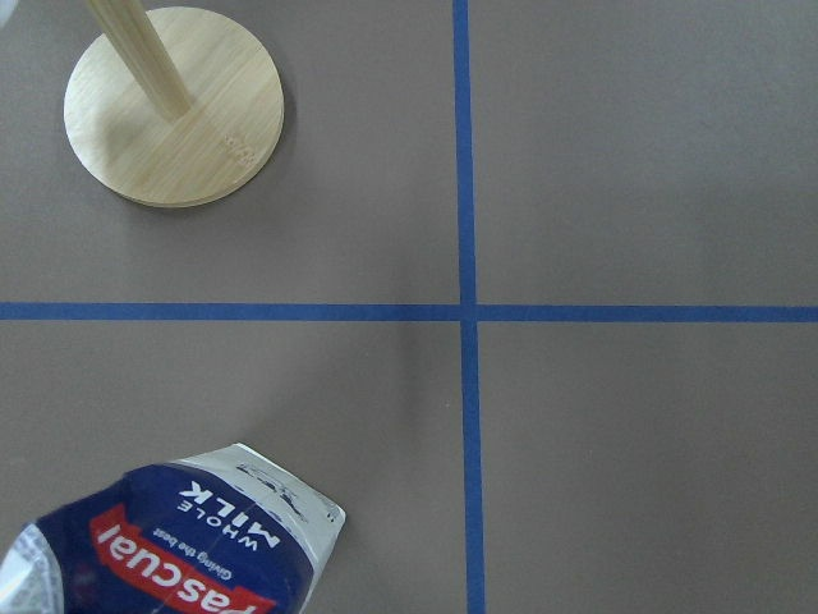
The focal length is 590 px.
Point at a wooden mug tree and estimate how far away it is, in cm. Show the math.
Location: (174, 109)
Opposite edges: (67, 91), (281, 122)
Apparent span = √((281 - 67)² + (122 - 91)²) = 216 px
Physical span ≈ 13.1 cm
Distance = focal length × physical span / apparent span = 590 × 13.1 / 216 = 35.8 cm
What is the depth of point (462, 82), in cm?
37.9
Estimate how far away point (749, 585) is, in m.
0.332
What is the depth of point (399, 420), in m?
0.341
